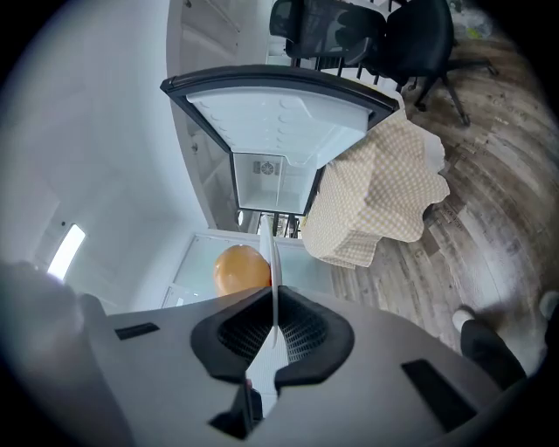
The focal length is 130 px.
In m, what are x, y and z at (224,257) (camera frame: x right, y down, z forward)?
(-0.054, 0.037, 0.122)

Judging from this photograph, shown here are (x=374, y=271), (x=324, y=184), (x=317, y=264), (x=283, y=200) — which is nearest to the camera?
(x=324, y=184)

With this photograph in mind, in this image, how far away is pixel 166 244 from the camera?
6.434ft

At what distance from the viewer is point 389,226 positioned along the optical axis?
0.340m

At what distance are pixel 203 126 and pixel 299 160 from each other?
1.204 feet

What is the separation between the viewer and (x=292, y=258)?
6.873 feet

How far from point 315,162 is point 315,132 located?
7.28 inches

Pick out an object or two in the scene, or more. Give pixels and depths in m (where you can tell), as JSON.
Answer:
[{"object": "orange", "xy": [240, 268], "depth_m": 0.117}, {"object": "fridge door", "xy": [280, 106], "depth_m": 0.237}, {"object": "plate", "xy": [272, 261]}]

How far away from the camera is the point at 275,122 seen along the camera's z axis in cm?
31.1

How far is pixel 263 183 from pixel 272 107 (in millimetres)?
711

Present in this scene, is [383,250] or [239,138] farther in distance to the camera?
[383,250]

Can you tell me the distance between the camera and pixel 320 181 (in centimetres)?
70.6

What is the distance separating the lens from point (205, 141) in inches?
113.13

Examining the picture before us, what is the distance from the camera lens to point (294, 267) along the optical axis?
2.004m

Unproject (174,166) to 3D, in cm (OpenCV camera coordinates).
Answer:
(-138.6, -72.2, 140.6)

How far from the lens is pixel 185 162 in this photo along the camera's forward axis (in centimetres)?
138.6

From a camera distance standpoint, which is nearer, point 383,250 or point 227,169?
point 383,250

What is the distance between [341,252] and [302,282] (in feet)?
5.184
